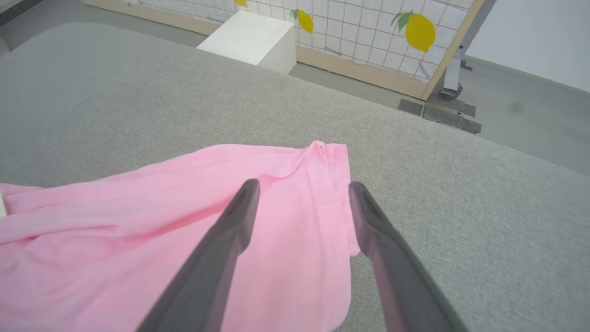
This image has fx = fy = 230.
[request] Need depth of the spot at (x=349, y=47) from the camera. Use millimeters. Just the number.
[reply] 704
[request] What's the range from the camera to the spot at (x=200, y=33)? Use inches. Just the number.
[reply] 38.1
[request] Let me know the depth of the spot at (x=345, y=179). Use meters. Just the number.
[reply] 0.201
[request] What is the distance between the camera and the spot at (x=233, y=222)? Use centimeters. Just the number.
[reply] 8.3
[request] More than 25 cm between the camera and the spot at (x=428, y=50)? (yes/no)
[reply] Yes.
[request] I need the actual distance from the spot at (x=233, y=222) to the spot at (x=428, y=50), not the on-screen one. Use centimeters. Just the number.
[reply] 71.7
